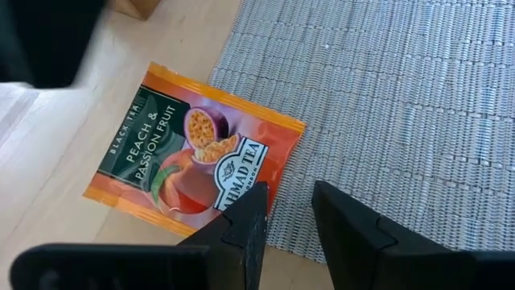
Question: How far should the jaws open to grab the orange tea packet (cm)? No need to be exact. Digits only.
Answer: 7

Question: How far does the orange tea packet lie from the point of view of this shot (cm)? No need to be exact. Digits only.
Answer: 11

